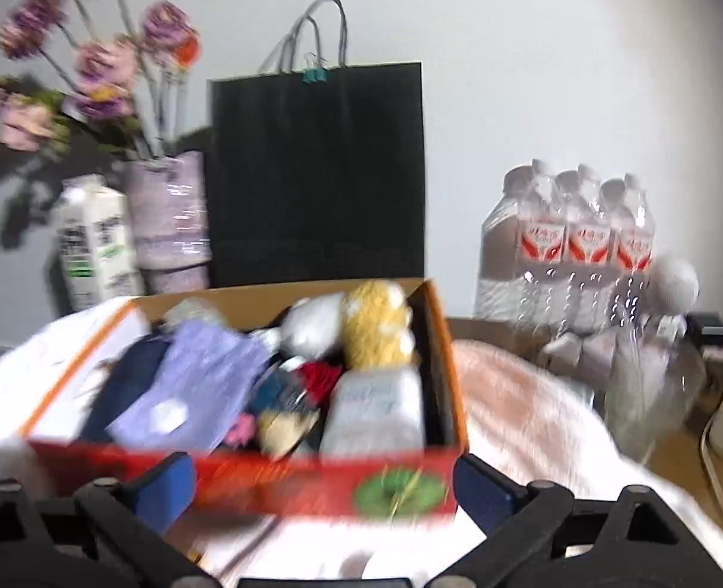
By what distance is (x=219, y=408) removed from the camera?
0.32m

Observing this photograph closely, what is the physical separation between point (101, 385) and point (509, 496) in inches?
14.71

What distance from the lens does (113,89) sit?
0.38 meters

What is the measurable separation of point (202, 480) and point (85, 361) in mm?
196

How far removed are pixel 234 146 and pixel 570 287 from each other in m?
0.44

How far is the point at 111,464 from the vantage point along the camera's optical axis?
0.773ft

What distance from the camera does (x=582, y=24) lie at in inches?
16.67

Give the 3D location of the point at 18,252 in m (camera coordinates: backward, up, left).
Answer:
(-0.727, 0.116, 0.718)

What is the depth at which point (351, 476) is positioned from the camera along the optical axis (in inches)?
9.01

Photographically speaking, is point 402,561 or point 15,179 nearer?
point 402,561

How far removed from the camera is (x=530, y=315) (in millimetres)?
575

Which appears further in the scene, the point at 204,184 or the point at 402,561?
the point at 204,184

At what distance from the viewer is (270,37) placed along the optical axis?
1.657 feet

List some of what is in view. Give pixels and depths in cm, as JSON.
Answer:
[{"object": "pink cloth", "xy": [520, 401], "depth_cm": 32.8}]

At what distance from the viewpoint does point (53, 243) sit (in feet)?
2.29

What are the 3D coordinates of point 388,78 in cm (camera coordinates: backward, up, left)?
(-40.9, 21.8, -3.0)

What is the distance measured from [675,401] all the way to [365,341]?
0.26 metres

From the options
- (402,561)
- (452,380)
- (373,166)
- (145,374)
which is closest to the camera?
(402,561)
